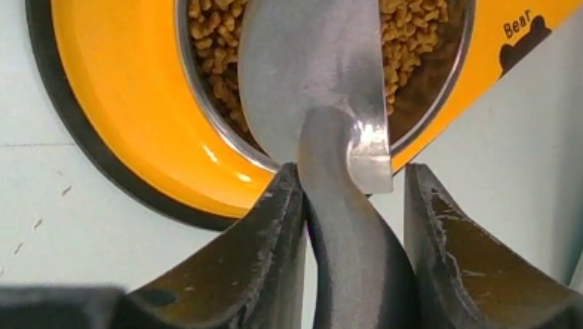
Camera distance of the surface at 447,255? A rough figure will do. 9 centimetres
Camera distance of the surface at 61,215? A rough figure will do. 26 centimetres
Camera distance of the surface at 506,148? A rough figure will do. 39 centimetres
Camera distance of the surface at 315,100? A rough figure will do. 16 centimetres
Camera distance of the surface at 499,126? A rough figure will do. 38 centimetres
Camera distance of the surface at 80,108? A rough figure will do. 25 centimetres
